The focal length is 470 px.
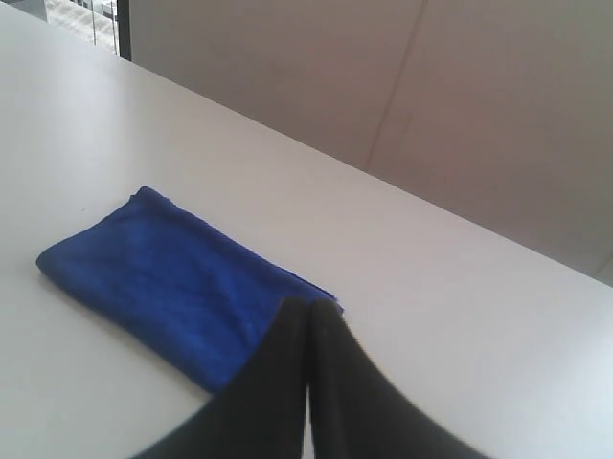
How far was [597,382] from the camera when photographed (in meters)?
0.531

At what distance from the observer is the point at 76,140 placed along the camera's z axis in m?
0.713

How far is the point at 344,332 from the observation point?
0.317 feet

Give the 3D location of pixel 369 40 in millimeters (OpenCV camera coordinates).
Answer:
(129, -342, 957)

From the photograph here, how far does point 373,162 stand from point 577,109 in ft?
1.374

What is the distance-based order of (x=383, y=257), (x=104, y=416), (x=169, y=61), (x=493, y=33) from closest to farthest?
(x=104, y=416) < (x=383, y=257) < (x=493, y=33) < (x=169, y=61)

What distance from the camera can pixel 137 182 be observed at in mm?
664

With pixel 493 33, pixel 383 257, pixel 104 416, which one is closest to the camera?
pixel 104 416

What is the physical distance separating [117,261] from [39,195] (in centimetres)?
16.3

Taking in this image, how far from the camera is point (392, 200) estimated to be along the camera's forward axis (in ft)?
2.394

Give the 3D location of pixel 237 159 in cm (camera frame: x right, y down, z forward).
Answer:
(-10.8, -8.0, 74.9)

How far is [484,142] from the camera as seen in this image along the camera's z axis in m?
0.959

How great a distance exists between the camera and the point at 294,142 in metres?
0.820

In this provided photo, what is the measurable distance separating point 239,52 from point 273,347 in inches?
43.74

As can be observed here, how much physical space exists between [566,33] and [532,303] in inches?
18.92

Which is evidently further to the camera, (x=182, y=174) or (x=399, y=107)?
(x=399, y=107)

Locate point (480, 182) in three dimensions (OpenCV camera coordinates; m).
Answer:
(0.372, -0.059, 1.008)

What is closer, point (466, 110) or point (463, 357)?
point (463, 357)

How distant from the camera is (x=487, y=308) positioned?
0.588 meters

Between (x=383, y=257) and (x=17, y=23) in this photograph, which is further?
(x=17, y=23)

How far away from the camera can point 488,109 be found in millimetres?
923

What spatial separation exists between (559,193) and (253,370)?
100.4cm

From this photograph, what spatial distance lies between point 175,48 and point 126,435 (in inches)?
40.11
